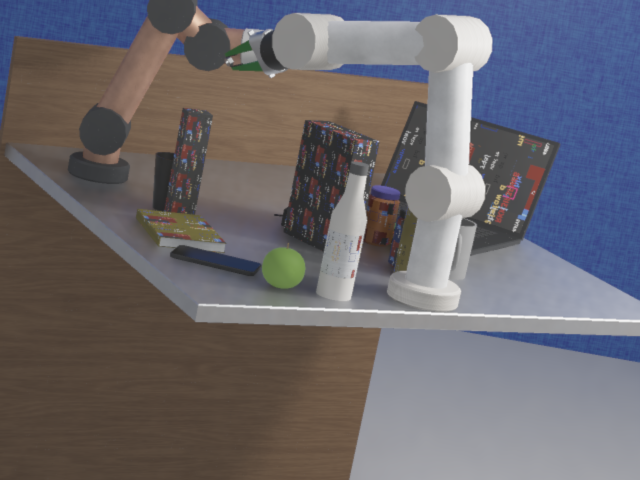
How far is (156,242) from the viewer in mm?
3024

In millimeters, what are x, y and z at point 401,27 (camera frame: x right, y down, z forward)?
(137, -359, 2914)

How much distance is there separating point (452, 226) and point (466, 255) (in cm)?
25.6

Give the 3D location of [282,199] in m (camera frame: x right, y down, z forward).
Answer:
(-0.077, -0.083, 3.553)

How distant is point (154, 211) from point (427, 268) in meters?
0.545

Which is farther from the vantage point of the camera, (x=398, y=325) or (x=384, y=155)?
(x=384, y=155)

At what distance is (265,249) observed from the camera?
123.37 inches

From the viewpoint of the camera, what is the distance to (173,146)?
3.748 m

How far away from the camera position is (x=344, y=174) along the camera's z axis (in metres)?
3.152

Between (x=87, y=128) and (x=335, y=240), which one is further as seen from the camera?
(x=87, y=128)

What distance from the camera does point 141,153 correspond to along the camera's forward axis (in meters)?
3.718

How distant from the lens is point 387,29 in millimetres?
2916

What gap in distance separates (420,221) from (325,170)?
304 mm

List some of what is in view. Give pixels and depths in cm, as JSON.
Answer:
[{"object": "box", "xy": [324, 177], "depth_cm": 319.3}, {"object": "jar", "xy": [381, 215], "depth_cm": 330.1}]

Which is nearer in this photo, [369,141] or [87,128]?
[369,141]

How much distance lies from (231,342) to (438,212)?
1.171 meters

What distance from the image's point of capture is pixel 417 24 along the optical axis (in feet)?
9.568

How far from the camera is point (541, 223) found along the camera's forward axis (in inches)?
230.62
